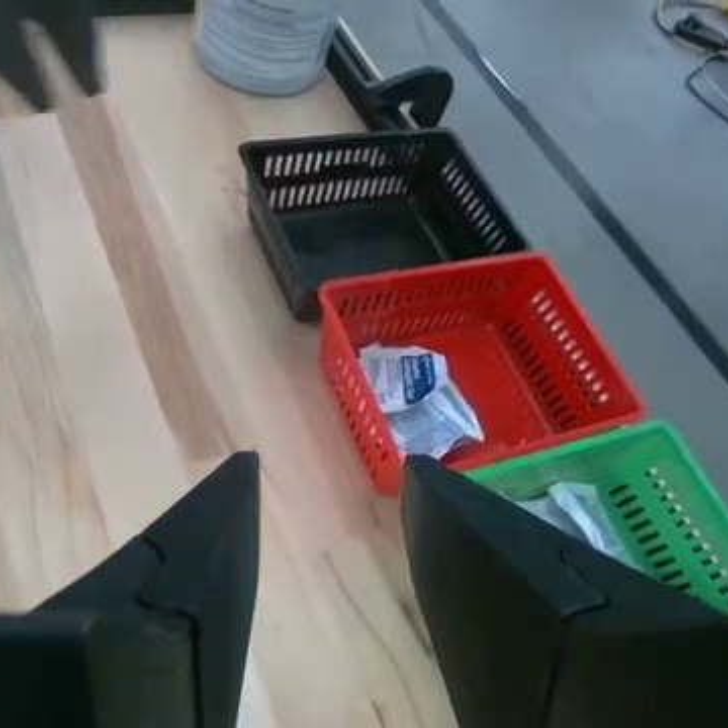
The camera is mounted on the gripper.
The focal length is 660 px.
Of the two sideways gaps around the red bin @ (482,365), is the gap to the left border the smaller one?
no

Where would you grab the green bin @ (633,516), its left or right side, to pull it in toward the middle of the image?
left

